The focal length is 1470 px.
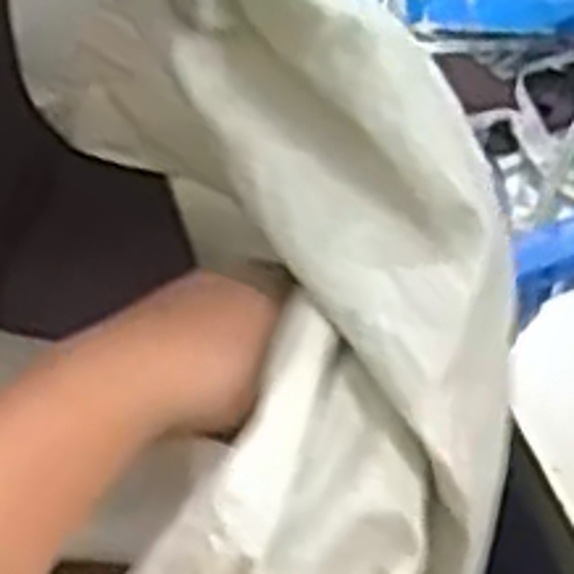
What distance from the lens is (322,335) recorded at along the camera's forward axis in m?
0.512

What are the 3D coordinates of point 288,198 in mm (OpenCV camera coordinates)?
(1, -30, 521)

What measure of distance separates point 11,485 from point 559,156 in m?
0.458

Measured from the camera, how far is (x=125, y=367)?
19.39 inches

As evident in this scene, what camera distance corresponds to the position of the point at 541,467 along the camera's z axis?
0.555 metres

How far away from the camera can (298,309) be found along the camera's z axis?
1.708 ft

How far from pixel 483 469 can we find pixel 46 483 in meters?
0.155

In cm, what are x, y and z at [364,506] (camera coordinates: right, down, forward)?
(2.7, 7.5, 49.9)

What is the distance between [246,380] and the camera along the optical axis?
51.0cm

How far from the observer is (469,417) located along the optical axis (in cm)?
51.2

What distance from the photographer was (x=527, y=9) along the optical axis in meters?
0.832

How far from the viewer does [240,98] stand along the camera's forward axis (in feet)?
1.750

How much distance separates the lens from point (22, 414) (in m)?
0.465

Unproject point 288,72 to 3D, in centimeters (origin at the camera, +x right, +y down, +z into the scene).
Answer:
(0.1, -7.5, 52.9)

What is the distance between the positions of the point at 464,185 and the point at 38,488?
174mm

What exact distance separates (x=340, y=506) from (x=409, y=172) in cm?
11.6

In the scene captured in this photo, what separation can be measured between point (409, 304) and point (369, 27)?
0.303ft
